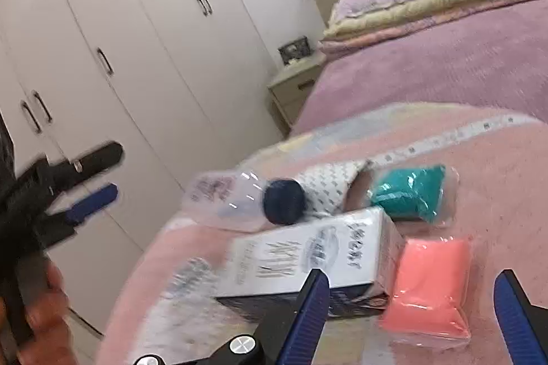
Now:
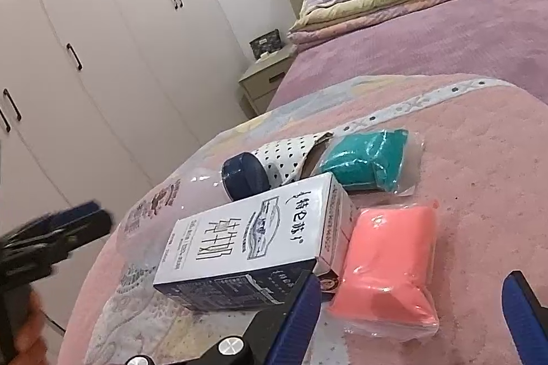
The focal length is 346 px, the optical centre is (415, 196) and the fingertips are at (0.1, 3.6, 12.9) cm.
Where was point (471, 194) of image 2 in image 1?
[499, 227]
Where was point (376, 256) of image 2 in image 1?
[421, 280]
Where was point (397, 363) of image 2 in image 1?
out of view
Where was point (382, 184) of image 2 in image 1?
[423, 216]
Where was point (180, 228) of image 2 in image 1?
[239, 247]
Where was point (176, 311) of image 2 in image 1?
[230, 319]
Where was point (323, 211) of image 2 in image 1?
[377, 242]
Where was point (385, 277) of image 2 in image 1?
[428, 298]
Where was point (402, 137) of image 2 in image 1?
[440, 173]
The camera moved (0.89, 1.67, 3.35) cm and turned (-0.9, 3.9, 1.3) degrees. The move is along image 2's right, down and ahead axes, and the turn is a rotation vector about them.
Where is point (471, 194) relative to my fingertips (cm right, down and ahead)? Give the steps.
Match in image 1: (499, 227)
Lens distortion: small
Corrected for the turn = (499, 227) rotated by (0.9, -3.9, -1.3) degrees = (475, 220)
Parallax in y = 220 - 194 = 26 px
Pixels from centre = 220 - 196 = 24 px
Depth = (focal length * move down - pixels from centre * move ahead) / parallax = (346 * 1.67 - 24 * 3.35) / 26 = (577.82 - 80.4) / 26 = 497.42 / 26 = 19.1 cm
Right of the camera = (x - centre x) * depth / focal length = (471 - 415) * 19.1 / 346 = 3.1 cm
Down from the camera = (y - centre y) * depth / focal length = (194 - 196) * 19.1 / 346 = -0.1 cm
From the fingertips = (right, down, depth) - fingertips = (3.1, -0.1, 19.1) - (0.1, 3.6, 12.9) = (3.0, -3.7, 6.2) cm
Between the fingers? no
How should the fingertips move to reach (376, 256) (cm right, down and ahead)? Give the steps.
Match in image 1: (421, 280)
Lens distortion: small
Corrected for the turn = (421, 280) rotated by (0.9, -3.9, -1.3) degrees = (399, 274)
Parallax in x = 399 - 376 = 23 px
Pixels from centre = 399 - 415 = -16 px
Depth = (focal length * move right - pixels from centre * move ahead) / parallax = (346 * 0.89 - (-16) * 3.35) / 23 = (307.94 - (-53.6)) / 23 = 361.54 / 23 = 15.7 cm
Right of the camera = (x - centre x) * depth / focal length = (376 - 415) * 15.7 / 346 = -1.8 cm
Down from the camera = (y - centre y) * depth / focal length = (256 - 196) * 15.7 / 346 = 2.7 cm
From the fingertips = (right, down, depth) - fingertips = (-1.8, 2.7, 15.7) - (0.1, 3.6, 12.9) = (-1.9, -0.9, 2.8) cm
Between the fingers? no
